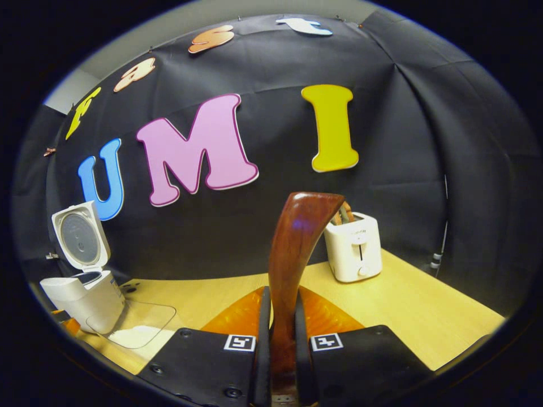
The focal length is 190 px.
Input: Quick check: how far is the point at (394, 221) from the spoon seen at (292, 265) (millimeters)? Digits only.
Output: 561
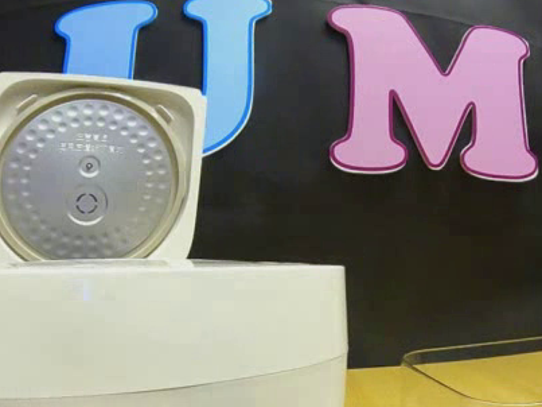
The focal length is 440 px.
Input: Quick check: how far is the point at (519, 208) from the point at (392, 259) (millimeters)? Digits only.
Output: 254
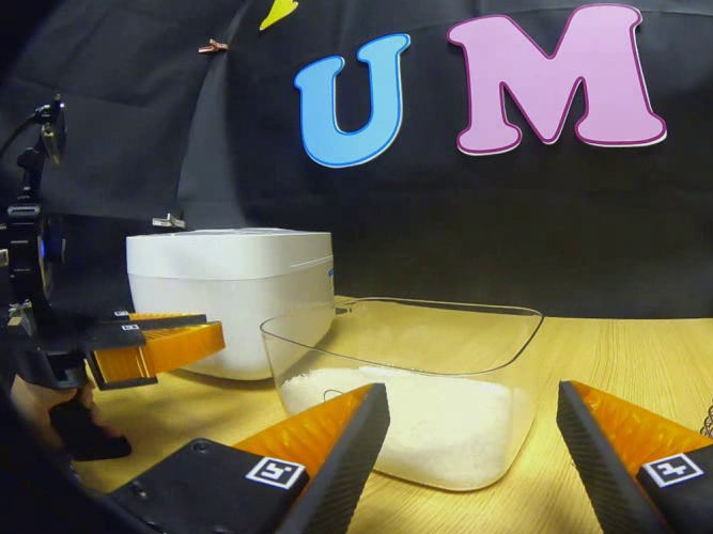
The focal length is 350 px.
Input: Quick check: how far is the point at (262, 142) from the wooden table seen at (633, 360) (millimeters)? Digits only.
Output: 946
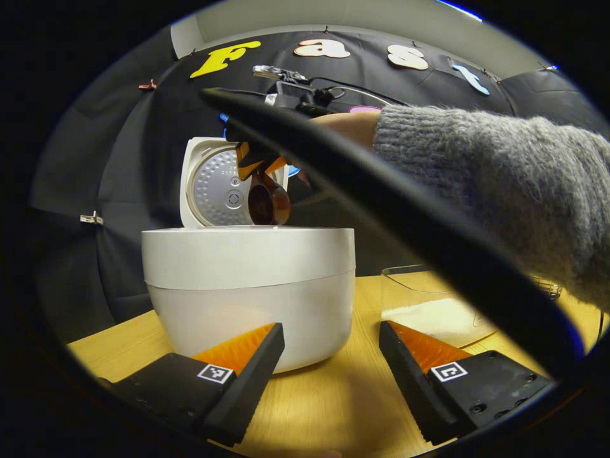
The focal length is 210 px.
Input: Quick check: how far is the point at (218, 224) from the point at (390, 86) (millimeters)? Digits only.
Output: 771
